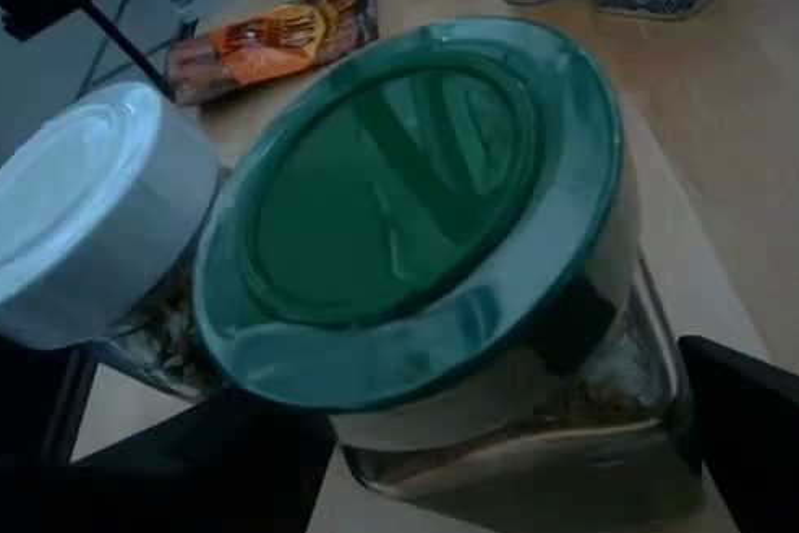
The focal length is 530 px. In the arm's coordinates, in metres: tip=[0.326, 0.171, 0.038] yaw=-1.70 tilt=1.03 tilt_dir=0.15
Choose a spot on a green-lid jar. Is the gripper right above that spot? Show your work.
Green-lid jar: pixel (423, 200)
Going straight down, the gripper lands at: (509, 356)
Error right in the image ≈ 0.010 m (as if seen from straight overhead; perspective puts the point's pixel left of the landing spot)
Error up in the image ≈ -0.008 m (as if seen from straight overhead; perspective puts the point's pixel above the landing spot)
Image right, in the arm's axes = (cos(yaw), sin(yaw)) = (cos(-1.70), sin(-1.70)) = (-0.129, -0.992)
Image up, in the arm's axes = (-sin(yaw), cos(yaw)) = (0.992, -0.129)
Move = error right × image right + error up × image up = 0.010 × (-0.129, -0.992) + (-0.008) × (0.992, -0.129) = (-0.009, -0.009) m
New position = tip + move = (0.326, 0.171) + (-0.009, -0.009) = (0.317, 0.162) m
Length of the move = √((-0.009)² + (-0.009)²) = 0.013 m
Lined up (within 0.02 m)? 0.013 < 0.02, so yes
